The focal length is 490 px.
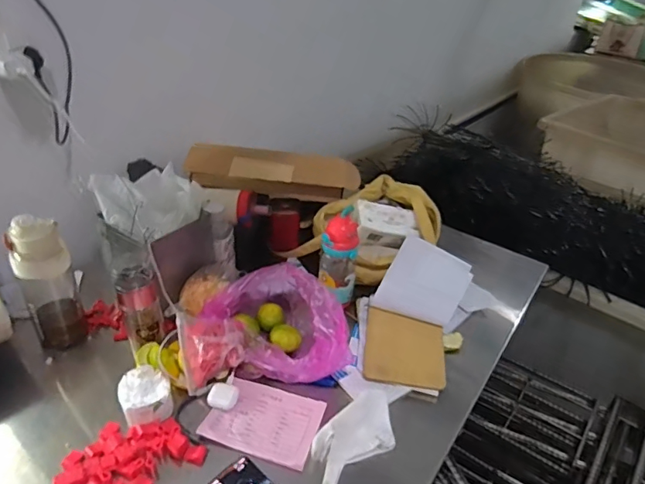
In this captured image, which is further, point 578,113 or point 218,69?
point 578,113

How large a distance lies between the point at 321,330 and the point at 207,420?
0.23 m

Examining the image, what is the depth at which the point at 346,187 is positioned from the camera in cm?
112.9

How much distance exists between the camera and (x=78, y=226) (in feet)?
3.43

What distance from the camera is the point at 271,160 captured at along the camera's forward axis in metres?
1.12

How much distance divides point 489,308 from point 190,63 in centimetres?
107.9

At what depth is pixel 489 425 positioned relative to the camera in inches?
45.96

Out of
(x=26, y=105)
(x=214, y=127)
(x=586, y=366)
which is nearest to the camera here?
(x=26, y=105)

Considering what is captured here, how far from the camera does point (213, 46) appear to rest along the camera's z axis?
1.48 meters

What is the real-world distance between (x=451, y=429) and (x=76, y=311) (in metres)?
0.70

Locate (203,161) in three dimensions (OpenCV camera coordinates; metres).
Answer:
(-0.273, -0.185, 1.121)

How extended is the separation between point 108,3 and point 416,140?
100.3 cm

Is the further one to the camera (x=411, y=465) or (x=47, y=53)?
(x=47, y=53)

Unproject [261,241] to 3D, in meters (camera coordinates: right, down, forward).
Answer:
(-0.141, -0.001, 1.119)

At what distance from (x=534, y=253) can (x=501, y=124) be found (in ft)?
5.18

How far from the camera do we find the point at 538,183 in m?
1.37

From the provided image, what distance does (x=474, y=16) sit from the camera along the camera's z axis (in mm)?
2202

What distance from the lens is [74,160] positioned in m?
1.02

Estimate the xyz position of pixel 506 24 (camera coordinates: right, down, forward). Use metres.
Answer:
(0.937, -1.106, 2.488)

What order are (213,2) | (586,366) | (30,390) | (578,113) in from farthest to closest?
1. (578,113)
2. (213,2)
3. (586,366)
4. (30,390)

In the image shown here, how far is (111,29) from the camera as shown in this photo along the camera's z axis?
3.972 feet

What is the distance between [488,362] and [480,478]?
405 millimetres

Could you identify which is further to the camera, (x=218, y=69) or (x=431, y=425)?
(x=218, y=69)
